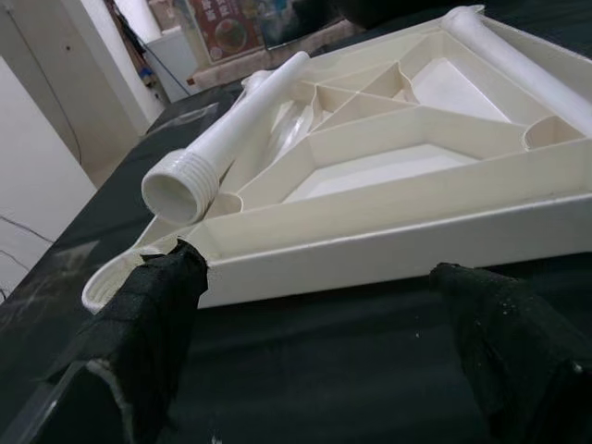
How far would I have to move to get from the spot at 212,417 to the spot at 251,196 in a straight line in cm? Leave out the unit.
15.4

In the actual world, the spot at 229,21 is how far from the spot at 542,281 in cm? Leave out the unit.
109.2

i need the depth for the spot at 526,306
Use cm. Leave out the unit.
7.1

Find which of the spot at 229,21 and the spot at 344,165 lies farther from the camera.
spot at 229,21

What's the camera depth reading for the spot at 274,26 in cm? Leave out the unit.
103.5

When you look at this picture and think about how far things are from the camera, which would you say is nearer, the spot at 251,196 or the spot at 542,281?
spot at 542,281

Estimate the camera's range to the spot at 212,417. Use cm. Leave out the unit.
17.4

